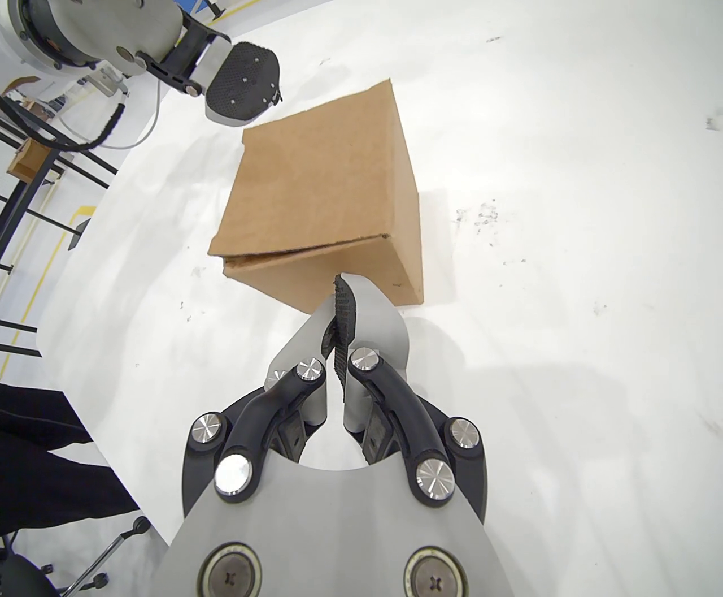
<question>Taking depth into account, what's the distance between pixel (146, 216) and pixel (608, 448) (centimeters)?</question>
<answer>48.4</answer>
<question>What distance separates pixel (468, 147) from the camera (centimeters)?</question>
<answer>18.8</answer>
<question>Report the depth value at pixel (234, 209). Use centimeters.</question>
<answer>13.9</answer>
